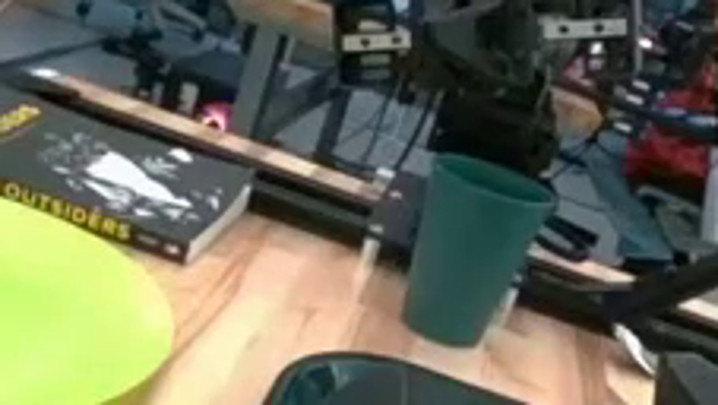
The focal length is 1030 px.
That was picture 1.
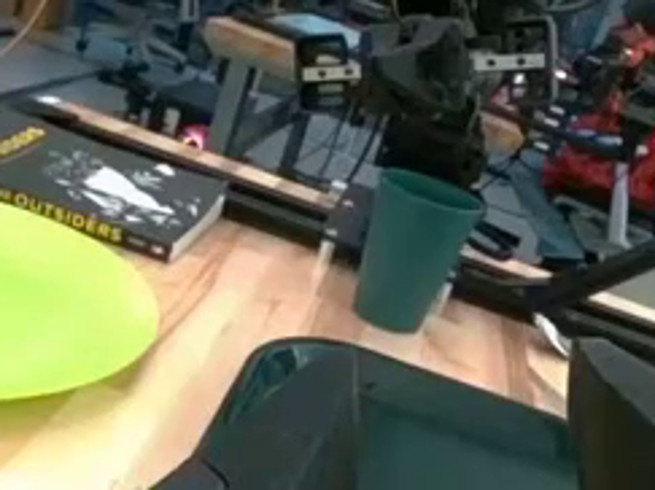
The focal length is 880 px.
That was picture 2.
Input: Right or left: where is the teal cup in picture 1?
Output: Right.
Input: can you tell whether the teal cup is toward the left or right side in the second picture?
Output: Right.
